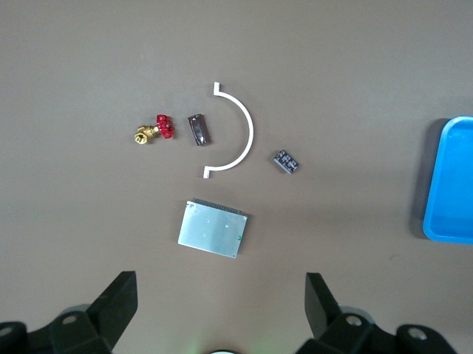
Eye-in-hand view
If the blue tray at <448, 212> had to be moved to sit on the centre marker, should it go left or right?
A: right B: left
B
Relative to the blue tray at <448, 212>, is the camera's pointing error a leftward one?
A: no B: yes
B
